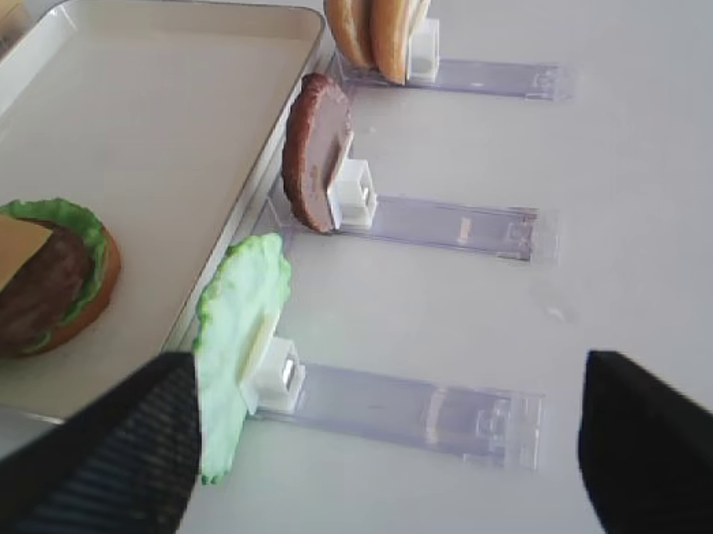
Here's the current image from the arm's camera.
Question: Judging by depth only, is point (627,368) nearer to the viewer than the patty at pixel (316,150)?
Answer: Yes.

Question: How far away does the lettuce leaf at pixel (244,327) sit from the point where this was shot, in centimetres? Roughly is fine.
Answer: About 31 cm.

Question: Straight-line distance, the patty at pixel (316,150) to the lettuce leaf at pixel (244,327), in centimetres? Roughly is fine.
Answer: About 11 cm.

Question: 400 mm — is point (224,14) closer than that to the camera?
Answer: No.

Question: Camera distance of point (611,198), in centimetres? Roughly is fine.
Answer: About 41 cm.

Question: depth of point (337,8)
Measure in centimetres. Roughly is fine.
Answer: About 44 cm.

